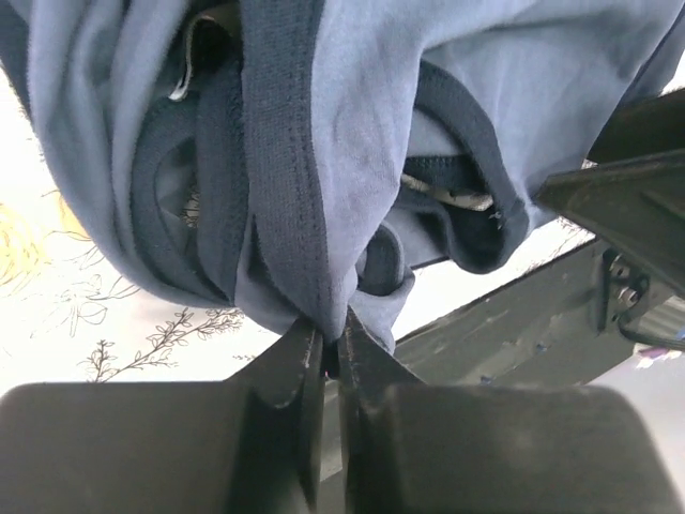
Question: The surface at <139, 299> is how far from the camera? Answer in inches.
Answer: The estimated depth of the surface at <139, 299> from the camera is 6.4 in.

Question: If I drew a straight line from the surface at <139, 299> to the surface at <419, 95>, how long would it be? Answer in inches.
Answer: As the crow flies, the surface at <139, 299> to the surface at <419, 95> is 5.0 in.

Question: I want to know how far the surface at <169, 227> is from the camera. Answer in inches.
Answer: The scene depth at the surface at <169, 227> is 5.2 in.

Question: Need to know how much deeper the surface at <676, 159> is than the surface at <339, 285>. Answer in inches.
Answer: In this image, the surface at <676, 159> is behind the surface at <339, 285> by roughly 1.1 in.

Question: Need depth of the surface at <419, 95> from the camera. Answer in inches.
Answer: Seen from the camera, the surface at <419, 95> lies at a depth of 5.3 in.

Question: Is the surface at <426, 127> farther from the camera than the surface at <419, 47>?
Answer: yes

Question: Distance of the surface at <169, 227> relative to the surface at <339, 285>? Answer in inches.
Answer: The vector from the surface at <339, 285> to the surface at <169, 227> has a length of 2.4 in.

